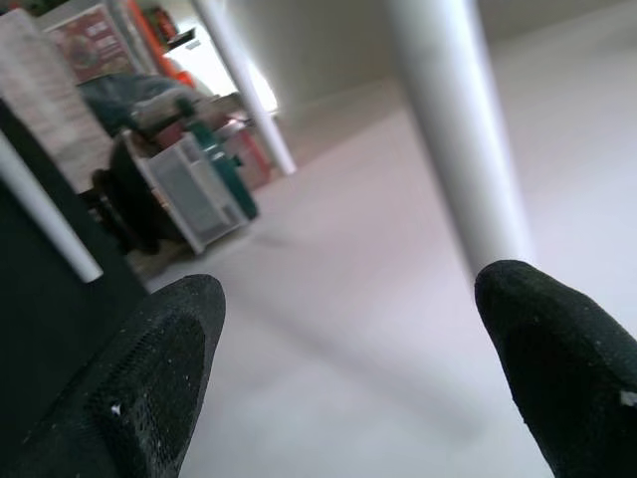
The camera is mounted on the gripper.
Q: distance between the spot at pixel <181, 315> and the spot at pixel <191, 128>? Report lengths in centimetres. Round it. Roughly 103 cm
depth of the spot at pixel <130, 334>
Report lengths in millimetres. Roughly 70 mm
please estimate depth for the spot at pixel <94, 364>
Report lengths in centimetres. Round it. Roughly 6 cm
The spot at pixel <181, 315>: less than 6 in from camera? Yes
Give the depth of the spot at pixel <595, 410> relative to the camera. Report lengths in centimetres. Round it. Roughly 6 cm
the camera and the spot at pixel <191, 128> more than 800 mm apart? Yes
